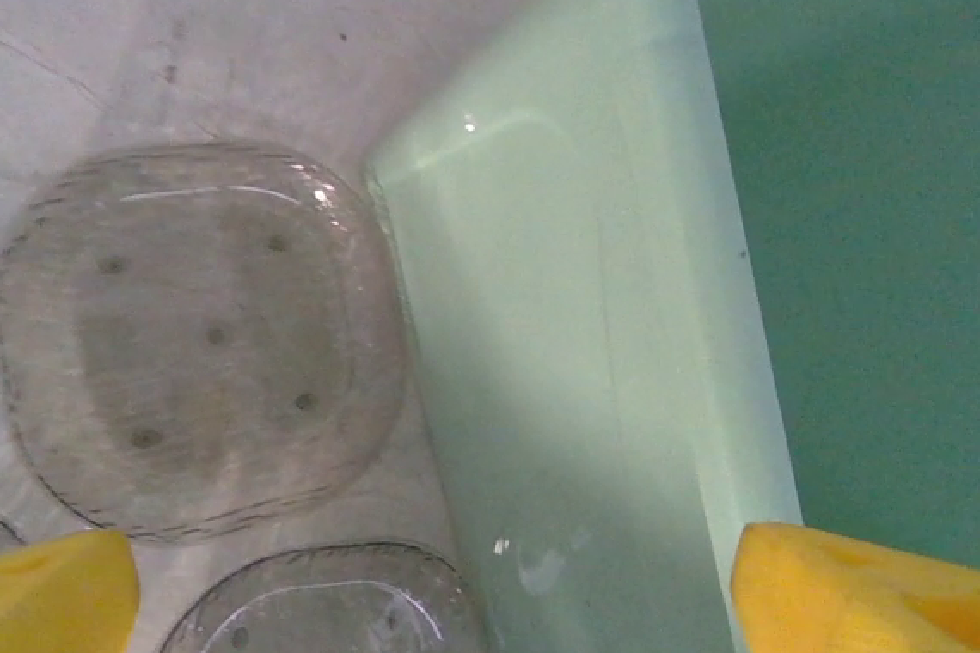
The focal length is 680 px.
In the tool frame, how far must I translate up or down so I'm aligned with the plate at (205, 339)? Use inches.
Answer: 2.2 inches down
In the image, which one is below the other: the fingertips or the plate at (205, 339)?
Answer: the fingertips
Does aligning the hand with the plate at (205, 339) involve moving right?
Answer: no
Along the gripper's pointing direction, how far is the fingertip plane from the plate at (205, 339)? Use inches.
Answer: 6.4 inches
